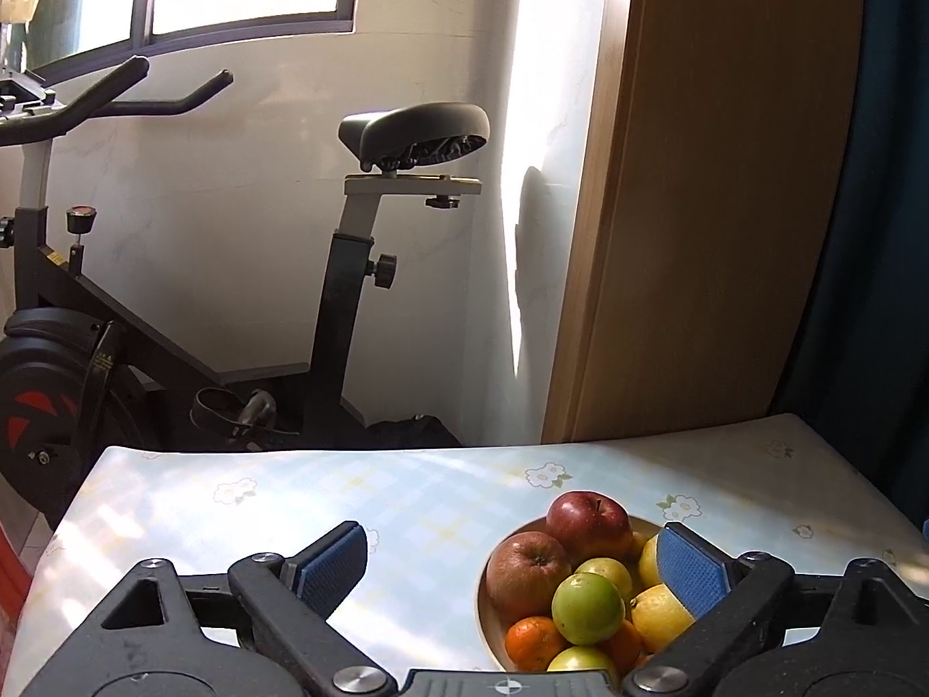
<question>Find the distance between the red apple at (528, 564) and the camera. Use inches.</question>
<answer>Approximately 13.5 inches.</answer>
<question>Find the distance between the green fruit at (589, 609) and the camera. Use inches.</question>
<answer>Approximately 11.9 inches.</answer>
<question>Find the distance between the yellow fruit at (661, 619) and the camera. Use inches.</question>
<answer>Approximately 12.7 inches.</answer>
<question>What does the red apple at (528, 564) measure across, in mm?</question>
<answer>Looks like 61 millimeters.</answer>
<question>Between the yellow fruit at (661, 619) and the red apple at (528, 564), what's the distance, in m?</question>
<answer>approx 0.102 meters</answer>
